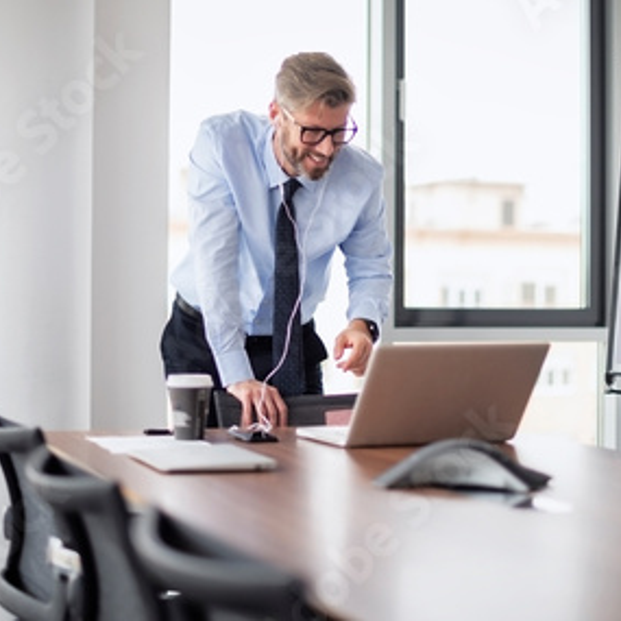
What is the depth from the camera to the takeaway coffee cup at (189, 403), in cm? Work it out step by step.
Edges: (189, 373), (189, 440)
Physical size across the line of sight ≈ 15.1 cm
Apparent size = 440 − 373 = 67 px
Focal length ≈ 1220 px
Distance = focal length × physical size ÷ apparent size = 1220 × 15.1 ÷ 67 = 275.0 cm
